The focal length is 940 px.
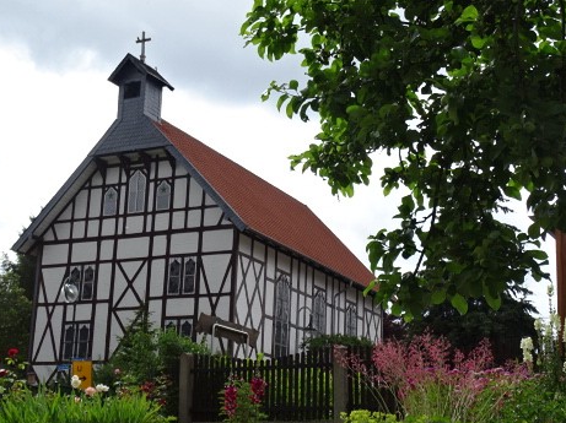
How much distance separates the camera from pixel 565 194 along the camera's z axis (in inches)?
185

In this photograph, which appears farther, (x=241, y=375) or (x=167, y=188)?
(x=167, y=188)

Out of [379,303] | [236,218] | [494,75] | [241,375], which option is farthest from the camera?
[236,218]

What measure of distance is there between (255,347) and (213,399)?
9919 millimetres

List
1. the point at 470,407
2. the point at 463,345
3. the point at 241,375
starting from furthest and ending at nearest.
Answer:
the point at 463,345, the point at 241,375, the point at 470,407

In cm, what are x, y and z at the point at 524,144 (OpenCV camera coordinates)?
(116, -32, 460)

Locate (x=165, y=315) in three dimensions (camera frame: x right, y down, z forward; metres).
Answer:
(-3.42, 3.03, 27.16)

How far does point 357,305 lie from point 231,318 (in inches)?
396

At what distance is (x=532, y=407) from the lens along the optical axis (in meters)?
8.36

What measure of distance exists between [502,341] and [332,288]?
6064mm

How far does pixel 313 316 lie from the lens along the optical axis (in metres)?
31.2

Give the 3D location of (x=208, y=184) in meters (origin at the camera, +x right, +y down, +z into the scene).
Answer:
(-2.14, -0.77, 26.88)

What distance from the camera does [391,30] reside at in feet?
19.5

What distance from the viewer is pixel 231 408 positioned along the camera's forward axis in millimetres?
7564

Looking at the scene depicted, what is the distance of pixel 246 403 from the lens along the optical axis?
771cm

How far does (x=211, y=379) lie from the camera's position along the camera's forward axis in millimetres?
17231

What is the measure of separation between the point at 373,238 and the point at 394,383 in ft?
15.1

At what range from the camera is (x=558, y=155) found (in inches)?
181

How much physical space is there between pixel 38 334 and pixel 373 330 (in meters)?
13.7

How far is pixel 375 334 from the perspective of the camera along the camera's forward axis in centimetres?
3732

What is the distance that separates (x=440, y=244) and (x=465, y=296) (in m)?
0.37

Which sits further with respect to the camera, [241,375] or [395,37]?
[241,375]

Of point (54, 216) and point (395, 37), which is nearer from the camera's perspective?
point (395, 37)
